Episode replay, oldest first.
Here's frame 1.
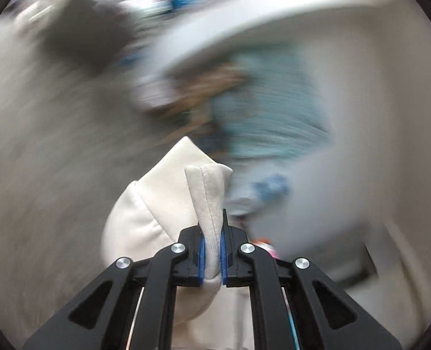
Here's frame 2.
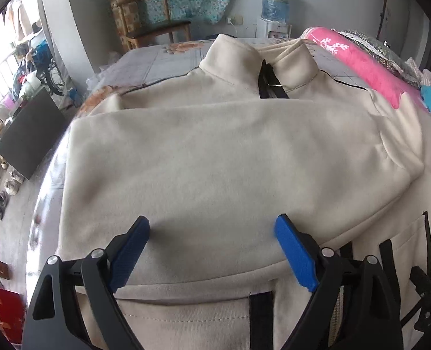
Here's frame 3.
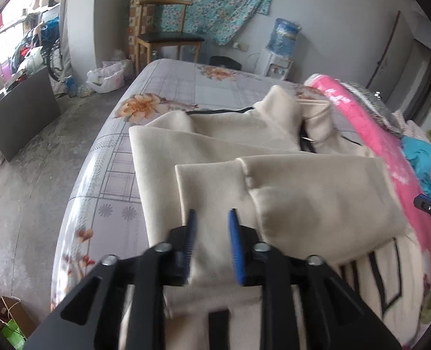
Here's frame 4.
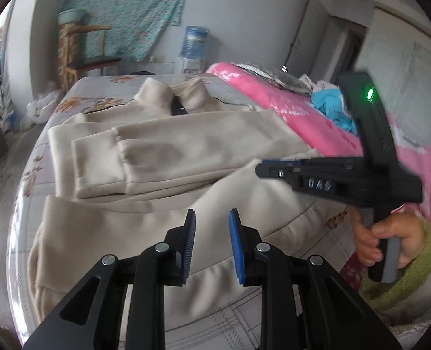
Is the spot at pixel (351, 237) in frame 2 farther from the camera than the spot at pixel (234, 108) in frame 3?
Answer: no
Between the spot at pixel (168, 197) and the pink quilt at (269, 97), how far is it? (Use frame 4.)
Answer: about 2 feet
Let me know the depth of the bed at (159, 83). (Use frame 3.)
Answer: about 1 foot
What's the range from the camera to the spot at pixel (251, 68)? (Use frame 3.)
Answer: about 5 feet
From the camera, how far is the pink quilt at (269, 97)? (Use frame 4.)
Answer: about 2 feet
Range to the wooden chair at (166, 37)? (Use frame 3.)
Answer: about 3 feet
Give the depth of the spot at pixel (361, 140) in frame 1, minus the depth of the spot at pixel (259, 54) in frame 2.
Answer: 4 feet
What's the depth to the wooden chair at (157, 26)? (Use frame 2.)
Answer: about 3 feet
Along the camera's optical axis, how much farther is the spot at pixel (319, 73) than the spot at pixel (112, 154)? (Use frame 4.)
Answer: about 8 feet
